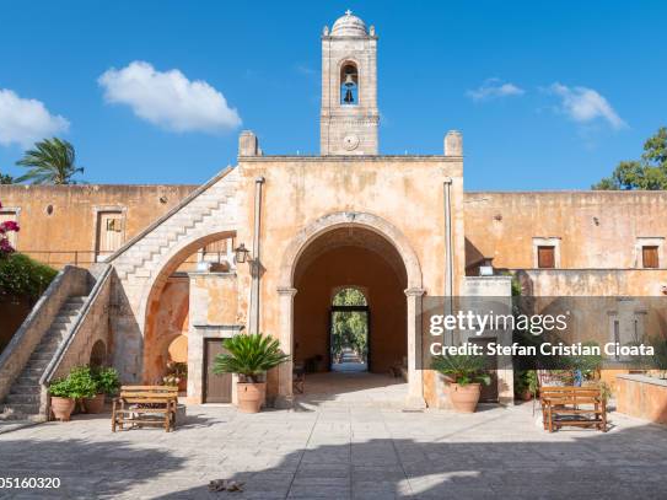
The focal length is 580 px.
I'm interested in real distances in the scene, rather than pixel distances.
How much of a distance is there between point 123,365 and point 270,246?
531cm

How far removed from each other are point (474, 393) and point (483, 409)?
0.91m

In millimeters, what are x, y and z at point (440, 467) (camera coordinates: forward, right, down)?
(7725, 1426, 2899)

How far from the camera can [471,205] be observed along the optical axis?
77.4 ft

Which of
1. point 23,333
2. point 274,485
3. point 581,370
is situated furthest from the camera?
point 581,370

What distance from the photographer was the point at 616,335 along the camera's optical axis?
680 inches

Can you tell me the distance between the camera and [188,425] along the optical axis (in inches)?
442

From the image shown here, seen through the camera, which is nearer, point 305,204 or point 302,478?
point 302,478

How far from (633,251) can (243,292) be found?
1679 cm

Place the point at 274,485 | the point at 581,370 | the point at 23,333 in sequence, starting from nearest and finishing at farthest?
the point at 274,485
the point at 23,333
the point at 581,370

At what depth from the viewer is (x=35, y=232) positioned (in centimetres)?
2398

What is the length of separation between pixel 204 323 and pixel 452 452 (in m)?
8.22

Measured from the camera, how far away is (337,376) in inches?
832

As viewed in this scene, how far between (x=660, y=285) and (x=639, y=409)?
7.22m

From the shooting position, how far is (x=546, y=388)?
1070 cm

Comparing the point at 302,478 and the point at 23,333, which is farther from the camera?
the point at 23,333

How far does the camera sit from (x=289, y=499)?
6.17m

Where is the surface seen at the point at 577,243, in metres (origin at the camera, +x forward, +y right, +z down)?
(23.16, 9.83, -0.25)

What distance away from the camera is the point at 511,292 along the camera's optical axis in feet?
50.6

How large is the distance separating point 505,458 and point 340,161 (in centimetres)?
865

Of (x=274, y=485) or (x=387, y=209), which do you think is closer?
(x=274, y=485)

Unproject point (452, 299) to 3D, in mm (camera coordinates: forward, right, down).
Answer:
(14012, 2884, 1189)

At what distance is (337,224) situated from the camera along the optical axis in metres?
14.4
